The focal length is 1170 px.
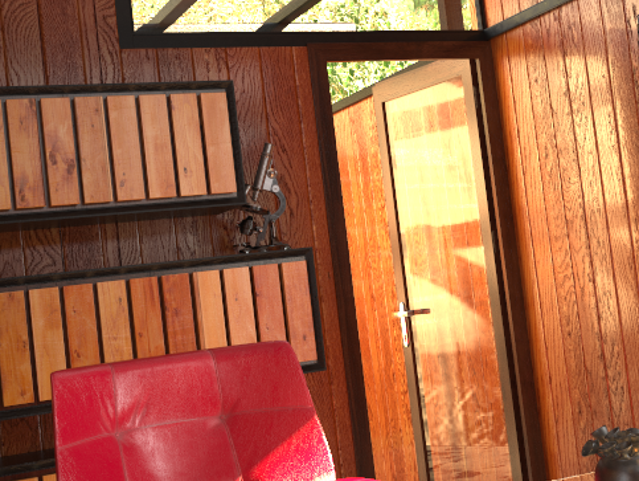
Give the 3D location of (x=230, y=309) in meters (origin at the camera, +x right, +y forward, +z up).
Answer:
(-0.26, 3.59, -0.21)

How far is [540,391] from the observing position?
4.29 m

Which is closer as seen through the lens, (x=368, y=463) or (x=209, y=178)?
(x=209, y=178)

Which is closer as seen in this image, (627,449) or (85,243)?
(627,449)

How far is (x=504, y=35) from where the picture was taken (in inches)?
169

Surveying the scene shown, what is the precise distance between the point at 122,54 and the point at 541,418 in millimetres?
1972

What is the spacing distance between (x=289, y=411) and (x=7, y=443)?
1.28 meters

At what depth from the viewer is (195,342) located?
3543mm

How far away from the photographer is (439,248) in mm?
4682

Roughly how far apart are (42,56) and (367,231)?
218cm

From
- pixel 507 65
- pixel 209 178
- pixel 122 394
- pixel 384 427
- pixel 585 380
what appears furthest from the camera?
pixel 384 427

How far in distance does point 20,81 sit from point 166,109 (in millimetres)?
505

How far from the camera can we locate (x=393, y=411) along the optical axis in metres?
5.48

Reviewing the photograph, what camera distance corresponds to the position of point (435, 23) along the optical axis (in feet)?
14.2

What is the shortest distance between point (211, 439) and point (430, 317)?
214 centimetres

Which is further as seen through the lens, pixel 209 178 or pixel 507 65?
pixel 507 65

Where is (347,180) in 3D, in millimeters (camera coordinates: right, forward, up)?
(137, 5737, 291)

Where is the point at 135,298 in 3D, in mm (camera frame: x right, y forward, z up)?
(-530, 3489, -168)

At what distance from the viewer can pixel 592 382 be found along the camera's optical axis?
13.1ft

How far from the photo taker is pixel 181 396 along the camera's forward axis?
2.76 m

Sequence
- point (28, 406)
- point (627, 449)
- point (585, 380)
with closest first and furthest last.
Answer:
point (627, 449), point (28, 406), point (585, 380)

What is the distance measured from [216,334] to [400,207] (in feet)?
5.00

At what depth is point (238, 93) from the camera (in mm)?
4003
